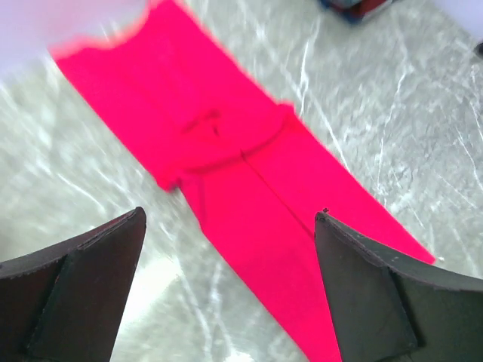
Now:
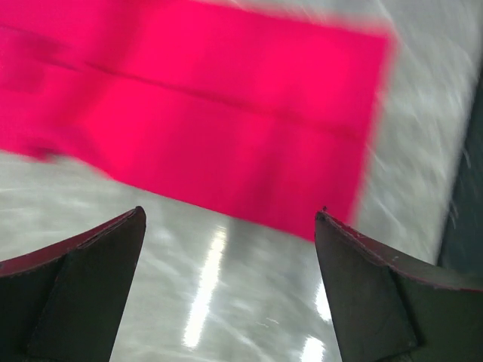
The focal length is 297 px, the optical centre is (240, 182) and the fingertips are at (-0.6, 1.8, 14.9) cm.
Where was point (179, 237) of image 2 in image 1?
[223, 301]
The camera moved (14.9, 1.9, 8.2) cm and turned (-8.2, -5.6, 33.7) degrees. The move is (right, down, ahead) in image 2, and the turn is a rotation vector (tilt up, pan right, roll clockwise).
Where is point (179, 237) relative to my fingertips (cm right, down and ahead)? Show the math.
Match in image 1: (223, 301)
Lens distortion: small
With the camera's turn undone = (223, 301) rotated by (8.2, 5.6, -33.7) degrees = (305, 239)
Parallax in x = 305 − 179 = 126 px
Pixels from centre = 305 − 240 = 65 px
Depth = (focal length × move right − pixels from centre × move ahead) ÷ parallax = (297 × 14.9 − 65 × 8.2) ÷ 126 = (4425.3 − 533) ÷ 126 = 3892.3 ÷ 126 = 30.9 cm
Right of the camera = (x − centre x) × depth ÷ focal length = (179 − 240) × 30.9 ÷ 297 = -6.3 cm
Down from the camera = (y − centre y) × depth ÷ focal length = (237 − 182) × 30.9 ÷ 297 = 5.7 cm
Offset = (right, down, depth) − fingertips = (-6.3, 5.7, 30.9) − (-0.6, 1.8, 14.9) = (-5.7, 3.9, 16.0) cm
Would closing now pinch that exact spot? no
